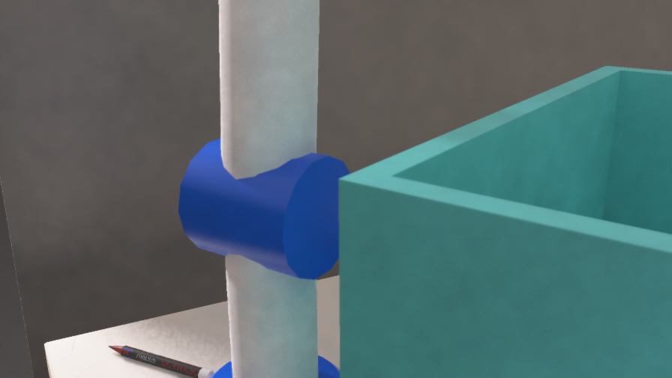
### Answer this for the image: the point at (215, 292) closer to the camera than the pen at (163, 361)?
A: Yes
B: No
B

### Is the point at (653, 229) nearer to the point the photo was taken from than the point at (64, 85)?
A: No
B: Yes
B

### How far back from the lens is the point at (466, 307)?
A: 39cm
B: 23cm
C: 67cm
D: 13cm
B

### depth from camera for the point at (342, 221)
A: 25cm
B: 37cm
A

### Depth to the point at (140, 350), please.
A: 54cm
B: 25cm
A

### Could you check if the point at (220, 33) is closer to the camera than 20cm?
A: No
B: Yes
A

